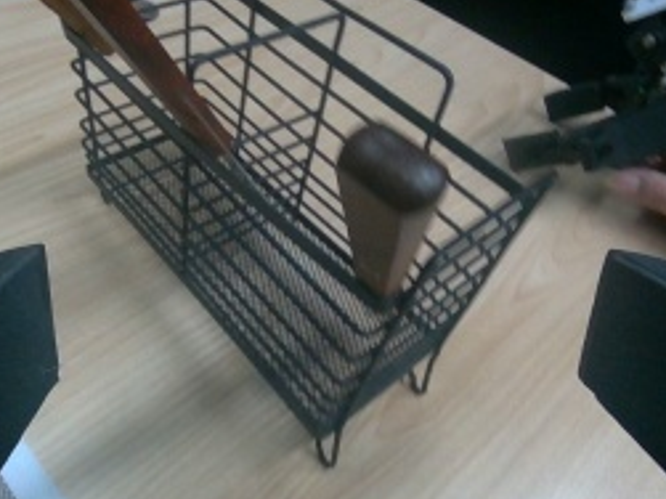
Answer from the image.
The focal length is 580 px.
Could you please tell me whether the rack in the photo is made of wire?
Yes, the rack is made of dark wire.
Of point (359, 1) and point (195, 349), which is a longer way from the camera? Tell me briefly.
Point (359, 1) lies farther out.
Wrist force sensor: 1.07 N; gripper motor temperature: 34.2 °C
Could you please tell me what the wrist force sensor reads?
1.07 N
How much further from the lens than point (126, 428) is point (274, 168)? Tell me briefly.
Estimated 13.0 cm.
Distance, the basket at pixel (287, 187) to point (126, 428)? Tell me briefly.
Just about 18.2 cm.
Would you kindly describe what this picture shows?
A dark metal rack holding items with brown handles stands on a light wood-grain surface, with black gripper parts at the edges of the view.
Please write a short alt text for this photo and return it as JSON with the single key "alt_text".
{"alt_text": "Black rack with brown-handled items on a pale wooden tabletop, seen from between gripper fingers"}
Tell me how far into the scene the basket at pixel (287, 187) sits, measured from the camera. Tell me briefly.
Estimated at 37.2 cm.
